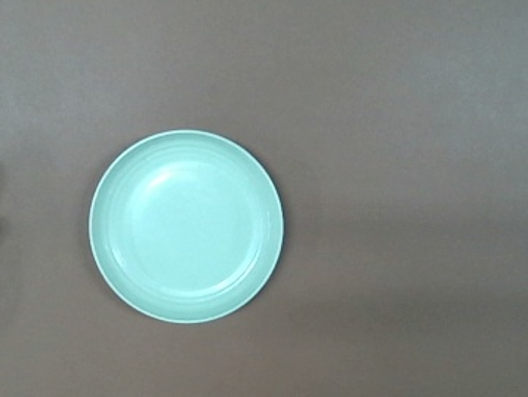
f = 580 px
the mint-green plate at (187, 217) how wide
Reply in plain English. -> Best guess: 19.9 cm.
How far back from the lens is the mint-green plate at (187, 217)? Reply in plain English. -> It's roughly 60.5 cm from the lens.
